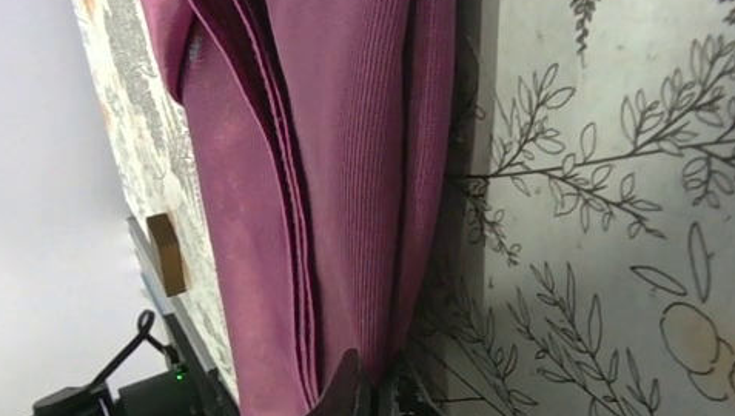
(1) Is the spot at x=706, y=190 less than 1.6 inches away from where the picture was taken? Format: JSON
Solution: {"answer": false}
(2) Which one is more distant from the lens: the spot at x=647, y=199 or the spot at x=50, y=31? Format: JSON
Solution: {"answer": "spot at x=50, y=31"}
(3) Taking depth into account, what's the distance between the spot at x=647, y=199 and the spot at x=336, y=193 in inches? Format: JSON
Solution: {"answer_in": 2.3}
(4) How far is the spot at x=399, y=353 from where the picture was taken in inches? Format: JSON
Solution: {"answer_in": 5.3}
